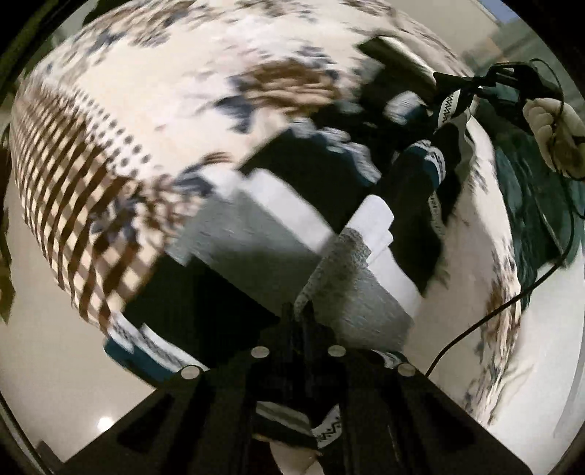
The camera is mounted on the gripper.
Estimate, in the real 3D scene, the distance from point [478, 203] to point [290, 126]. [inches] approximately 14.5in
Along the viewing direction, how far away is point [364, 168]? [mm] approximately 205mm
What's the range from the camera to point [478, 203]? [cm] approximately 30.9cm
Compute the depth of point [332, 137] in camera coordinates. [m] approximately 0.203m
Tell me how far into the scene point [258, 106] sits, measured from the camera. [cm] approximately 18.9cm
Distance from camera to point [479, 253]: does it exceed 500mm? nope
